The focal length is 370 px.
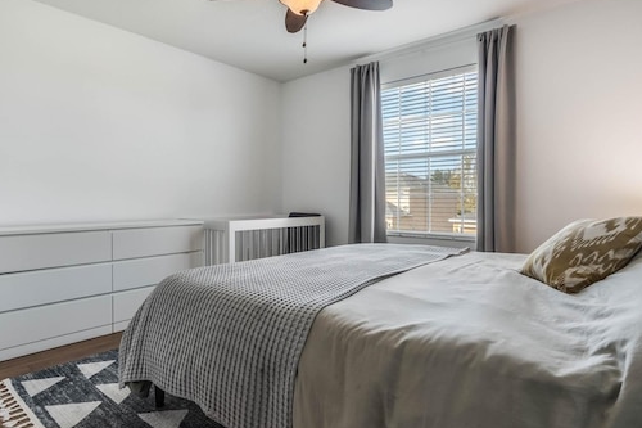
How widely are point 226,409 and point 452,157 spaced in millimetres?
2977

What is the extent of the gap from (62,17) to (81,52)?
27cm

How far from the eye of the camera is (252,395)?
3.90ft

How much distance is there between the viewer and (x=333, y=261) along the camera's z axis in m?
1.99

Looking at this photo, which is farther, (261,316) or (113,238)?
(113,238)

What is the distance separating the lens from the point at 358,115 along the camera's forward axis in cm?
390

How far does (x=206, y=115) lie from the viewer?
12.7 ft

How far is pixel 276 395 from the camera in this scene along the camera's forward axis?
1133 mm

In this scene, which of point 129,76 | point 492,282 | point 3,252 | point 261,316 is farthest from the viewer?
point 129,76

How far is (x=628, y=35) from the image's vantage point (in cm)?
275

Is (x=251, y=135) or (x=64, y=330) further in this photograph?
(x=251, y=135)

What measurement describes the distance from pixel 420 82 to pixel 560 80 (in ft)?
3.66

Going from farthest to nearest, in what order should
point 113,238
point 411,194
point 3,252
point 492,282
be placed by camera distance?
point 411,194 → point 113,238 → point 3,252 → point 492,282

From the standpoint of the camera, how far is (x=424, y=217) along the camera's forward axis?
12.1 feet

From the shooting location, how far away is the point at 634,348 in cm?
80

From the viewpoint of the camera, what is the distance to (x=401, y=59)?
12.3 feet

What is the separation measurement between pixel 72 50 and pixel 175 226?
5.38 feet

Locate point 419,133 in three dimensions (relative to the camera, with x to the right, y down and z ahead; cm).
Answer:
(93, -79, 371)

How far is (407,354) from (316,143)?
3644 mm

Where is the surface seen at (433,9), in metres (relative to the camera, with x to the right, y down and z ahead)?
(0.85, -1.56, 2.91)

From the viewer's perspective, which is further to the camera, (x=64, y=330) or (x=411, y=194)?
(x=411, y=194)

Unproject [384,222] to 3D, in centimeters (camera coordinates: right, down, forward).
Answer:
(62, 9, 381)

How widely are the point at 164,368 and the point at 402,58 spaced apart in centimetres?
342
